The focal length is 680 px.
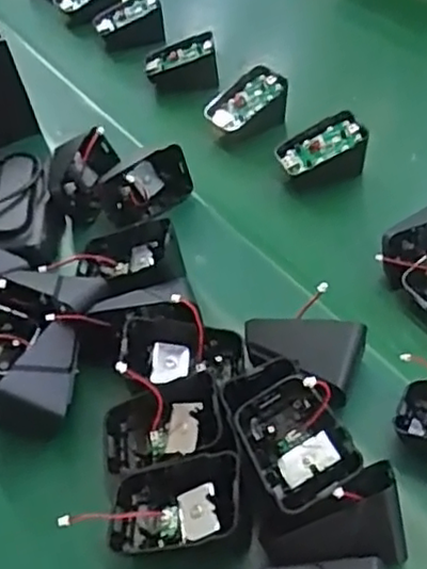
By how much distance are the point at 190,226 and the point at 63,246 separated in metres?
0.10

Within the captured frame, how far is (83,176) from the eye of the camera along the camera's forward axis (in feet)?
1.74

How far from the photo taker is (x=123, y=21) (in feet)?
2.37

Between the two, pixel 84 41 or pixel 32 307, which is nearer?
pixel 32 307

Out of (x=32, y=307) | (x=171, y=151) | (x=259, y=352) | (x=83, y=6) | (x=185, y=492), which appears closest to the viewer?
(x=185, y=492)

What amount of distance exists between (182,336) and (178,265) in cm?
4.9

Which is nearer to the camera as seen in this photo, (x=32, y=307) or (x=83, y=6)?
(x=32, y=307)

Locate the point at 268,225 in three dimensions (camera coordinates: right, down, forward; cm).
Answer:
(4.3, -4.5, 52.5)

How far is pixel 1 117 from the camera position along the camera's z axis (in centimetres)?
58.8

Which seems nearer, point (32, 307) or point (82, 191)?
point (32, 307)

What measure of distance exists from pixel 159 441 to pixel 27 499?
7.9cm

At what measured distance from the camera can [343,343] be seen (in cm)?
36.9

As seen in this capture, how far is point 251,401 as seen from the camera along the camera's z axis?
0.35 metres

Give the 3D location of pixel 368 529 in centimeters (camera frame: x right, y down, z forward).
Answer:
(7.0, 11.0, 29.8)

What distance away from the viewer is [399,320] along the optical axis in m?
0.45

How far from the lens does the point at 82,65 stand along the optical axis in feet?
2.48

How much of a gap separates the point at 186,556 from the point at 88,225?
26.6 centimetres

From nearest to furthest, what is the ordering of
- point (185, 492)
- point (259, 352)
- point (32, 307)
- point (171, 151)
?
point (185, 492) → point (259, 352) → point (32, 307) → point (171, 151)

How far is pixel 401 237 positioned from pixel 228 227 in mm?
138

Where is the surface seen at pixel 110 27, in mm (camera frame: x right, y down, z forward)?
(-103, -265, 730)

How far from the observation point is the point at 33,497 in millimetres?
385

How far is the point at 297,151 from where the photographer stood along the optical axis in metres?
0.54

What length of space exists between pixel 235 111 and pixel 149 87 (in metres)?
0.12
